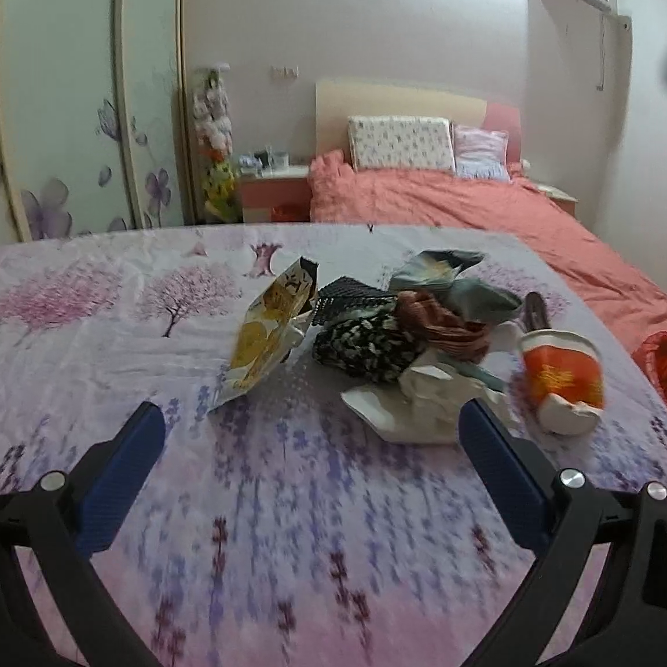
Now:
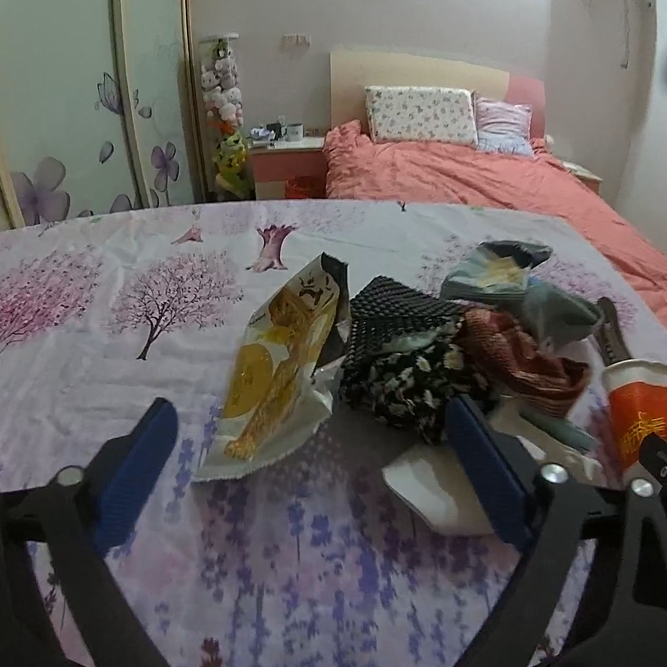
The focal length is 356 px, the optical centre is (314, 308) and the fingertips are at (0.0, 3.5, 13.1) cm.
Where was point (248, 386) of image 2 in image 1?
[249, 348]
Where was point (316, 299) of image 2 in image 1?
[297, 288]
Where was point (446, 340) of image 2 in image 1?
[386, 314]
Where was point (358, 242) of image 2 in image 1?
[333, 258]
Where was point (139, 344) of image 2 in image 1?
[162, 327]
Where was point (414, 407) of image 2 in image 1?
[361, 351]
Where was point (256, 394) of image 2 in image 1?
[255, 351]
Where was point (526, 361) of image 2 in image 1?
[438, 321]
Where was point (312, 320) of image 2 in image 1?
[294, 302]
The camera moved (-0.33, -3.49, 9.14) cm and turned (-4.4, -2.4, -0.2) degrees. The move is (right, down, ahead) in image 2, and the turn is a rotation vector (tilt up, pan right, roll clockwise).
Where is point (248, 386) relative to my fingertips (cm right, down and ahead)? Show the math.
Match in image 1: (249, 348)
Lens distortion: small
With the camera's turn undone = (249, 348) rotated by (4.4, 2.4, 0.2) degrees = (265, 320)
Parallax in y = 320 - 386 = -66 px
Pixels from centre = 320 - 308 = 12 px
Depth = (focal length * move down - pixels from centre * move ahead) / parallax = (356 * (-3.49) - 12 * 9.14) / (-66) = (-1242.44 - 109.68) / (-66) = -1352.12 / (-66) = 20.5 cm
Right of the camera = (x - centre x) * depth / focal length = (248 - 314) * 20.5 / 356 = -3.8 cm
Down from the camera = (y - centre y) * depth / focal length = (386 - 308) * 20.5 / 356 = 4.5 cm
From the fingertips = (right, down, depth) - fingertips = (-3.8, 4.5, 20.5) - (0.0, 3.5, 13.1) = (-3.8, 1.0, 7.4) cm
Between the fingers? no
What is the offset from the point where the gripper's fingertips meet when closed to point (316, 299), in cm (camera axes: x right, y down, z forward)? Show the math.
Match in image 1: (297, 288)
Lens distortion: small
With the camera's turn undone = (297, 288) rotated by (4.4, 2.4, 0.2) degrees = (312, 260)
Parallax in y = 260 - 299 = -39 px
Pixels from centre = 260 - 308 = -48 px
Depth = (focal length * move down - pixels from centre * move ahead) / parallax = (356 * (-3.49) - (-48) * 9.14) / (-39) = (-1242.44 - (-438.72)) / (-39) = -803.72 / (-39) = 20.6 cm
Right of the camera = (x - centre x) * depth / focal length = (316 - 314) * 20.6 / 356 = 0.1 cm
Down from the camera = (y - centre y) * depth / focal length = (299 - 308) * 20.6 / 356 = -0.5 cm
From the fingertips = (right, down, depth) - fingertips = (0.1, -0.5, 20.6) - (0.0, 3.5, 13.1) = (0.1, -4.0, 7.5) cm
Between the fingers? no
